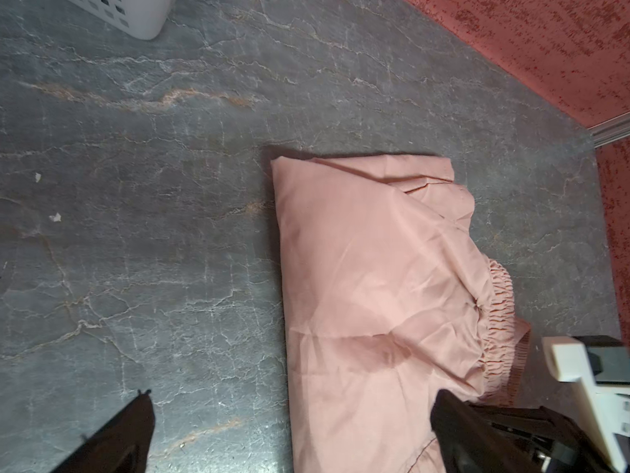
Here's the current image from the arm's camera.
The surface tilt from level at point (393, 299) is 9°.
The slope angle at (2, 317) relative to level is 0°.
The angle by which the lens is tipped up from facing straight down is 31°.
